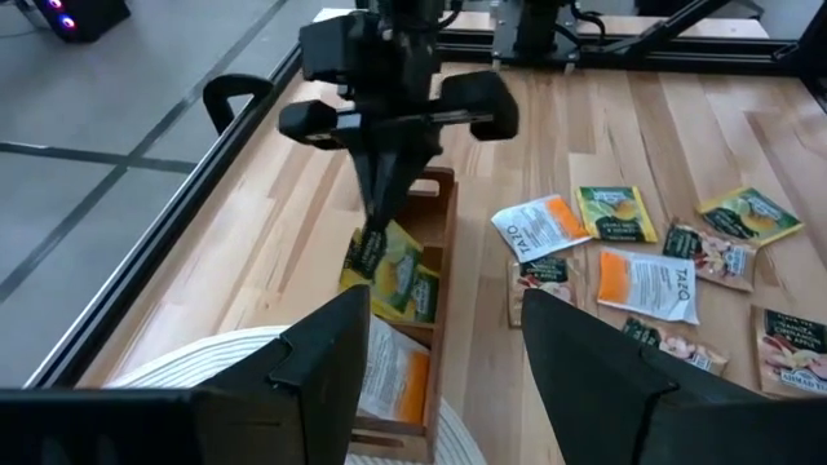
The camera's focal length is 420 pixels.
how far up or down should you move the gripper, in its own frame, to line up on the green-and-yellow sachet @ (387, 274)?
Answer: 8.5 cm down
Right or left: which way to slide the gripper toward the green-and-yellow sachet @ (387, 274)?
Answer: left
